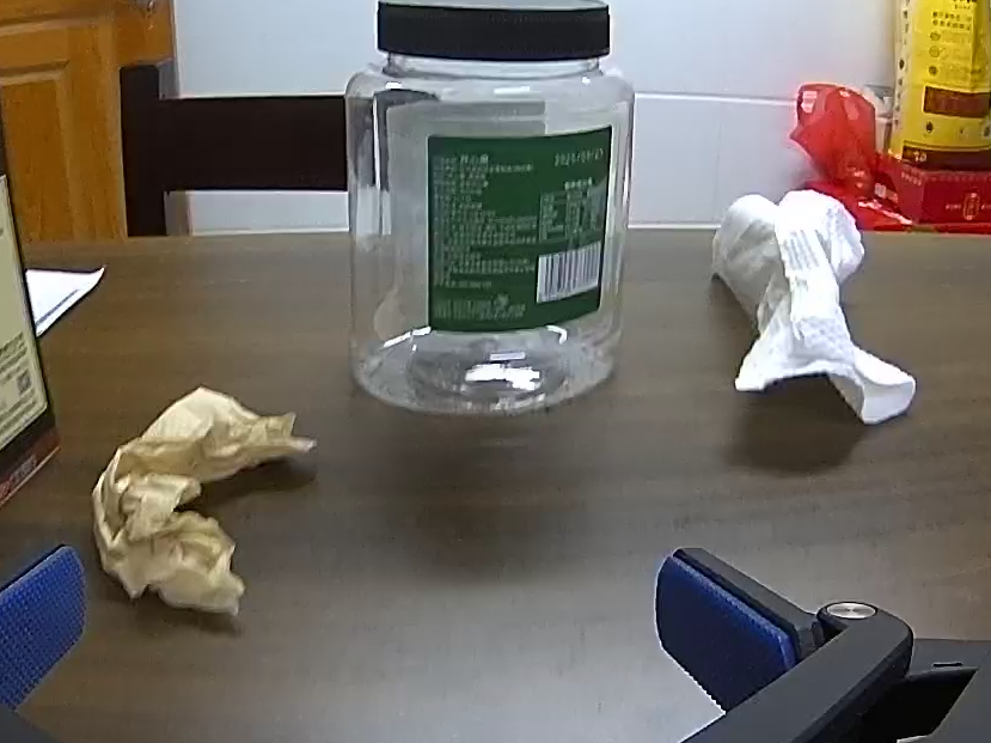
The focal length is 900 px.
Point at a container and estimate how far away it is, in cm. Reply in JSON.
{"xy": [489, 121], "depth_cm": 31.2}
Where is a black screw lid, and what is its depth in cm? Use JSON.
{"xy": [457, 24], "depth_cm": 30.2}
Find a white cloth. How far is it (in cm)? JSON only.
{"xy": [782, 256], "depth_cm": 38.4}
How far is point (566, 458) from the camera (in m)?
0.34
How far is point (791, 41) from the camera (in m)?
1.76
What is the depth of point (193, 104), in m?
1.04
